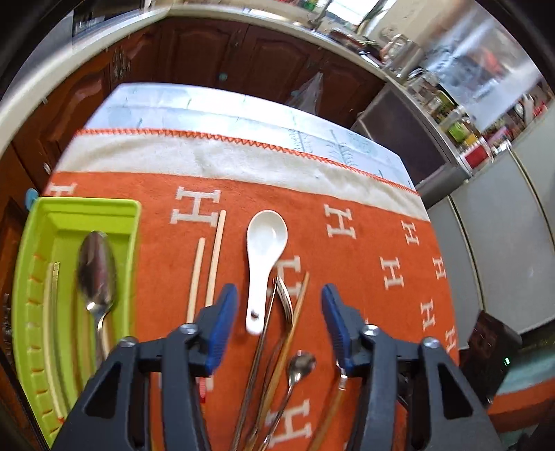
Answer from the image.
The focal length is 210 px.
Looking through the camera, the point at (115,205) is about 5.1 inches away.
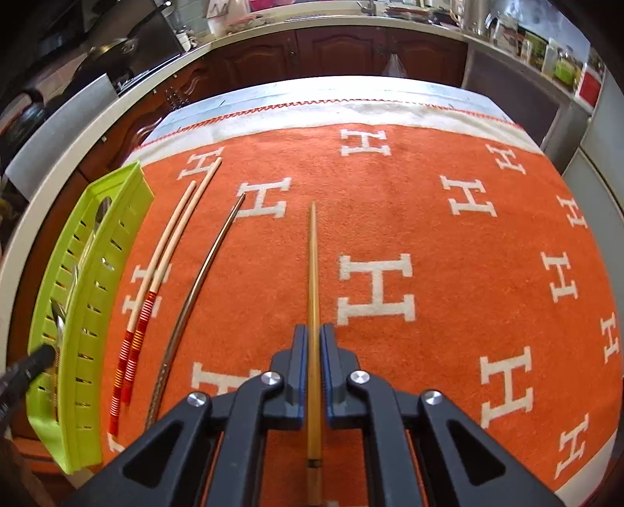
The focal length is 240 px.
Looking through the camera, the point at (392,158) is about 7.4 inches away.
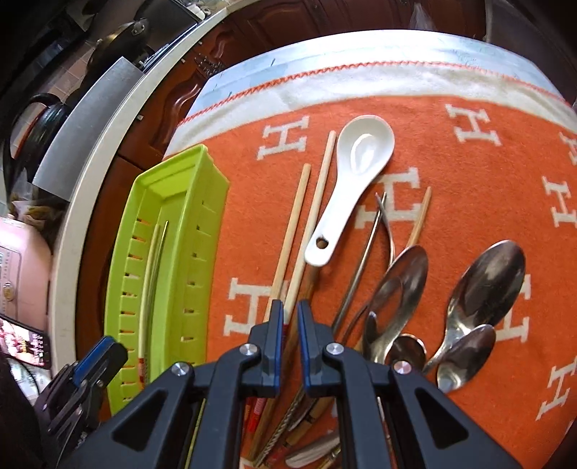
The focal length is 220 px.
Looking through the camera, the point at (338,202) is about 4.9 inches away.
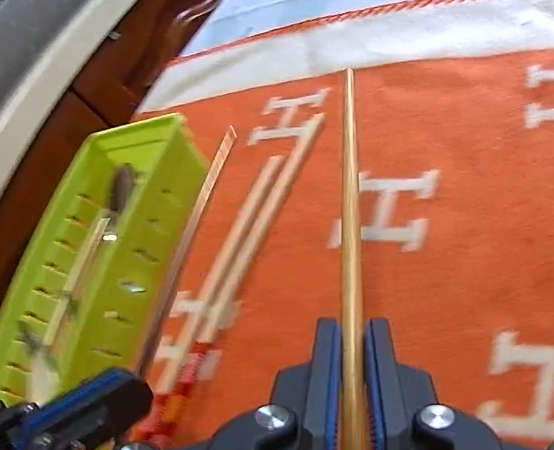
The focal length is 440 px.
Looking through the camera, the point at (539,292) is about 5.8 inches away.
